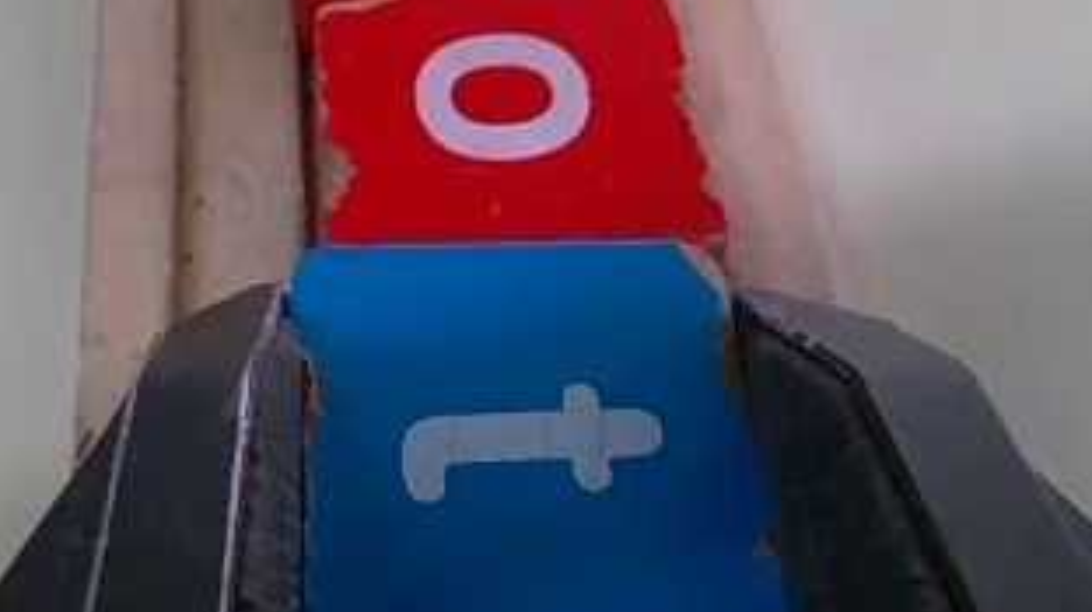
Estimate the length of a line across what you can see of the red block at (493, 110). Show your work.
Actual size ~ 2.9 cm
Opposite edges: (320, 110), (680, 110)
Size in the image = 680 - 320 = 360 px
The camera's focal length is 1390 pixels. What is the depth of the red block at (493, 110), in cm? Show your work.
Distance from the camera = focal length * actual size / size in the image = 1390 * 2.9 / 360 = 11.2 cm
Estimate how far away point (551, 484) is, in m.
0.089
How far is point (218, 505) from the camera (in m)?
0.071
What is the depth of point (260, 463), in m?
0.078
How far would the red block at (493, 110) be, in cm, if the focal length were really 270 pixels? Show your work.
Distance from the camera = focal length * actual size / size in the image = 270 * 2.9 / 360 = 2.2 cm
